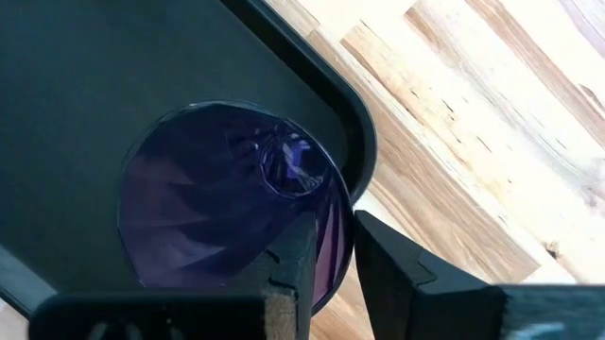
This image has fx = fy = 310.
In the pointing direction, the distance still to close between the jaws and the black tray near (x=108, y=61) is 18 cm.
Along its own axes, the gripper should go toward the black tray by 18 cm left and 5 cm up.
